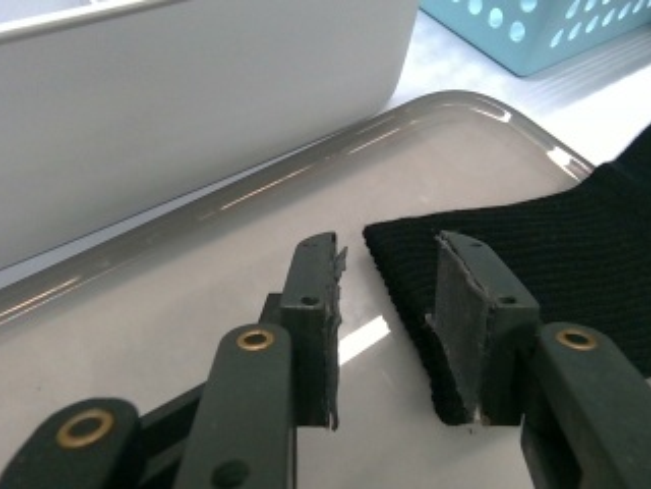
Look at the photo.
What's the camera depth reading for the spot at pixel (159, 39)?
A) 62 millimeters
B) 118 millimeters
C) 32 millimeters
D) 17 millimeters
B
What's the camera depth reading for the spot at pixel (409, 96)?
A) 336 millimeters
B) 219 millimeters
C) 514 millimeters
B
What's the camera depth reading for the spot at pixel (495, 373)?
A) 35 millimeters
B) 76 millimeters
B
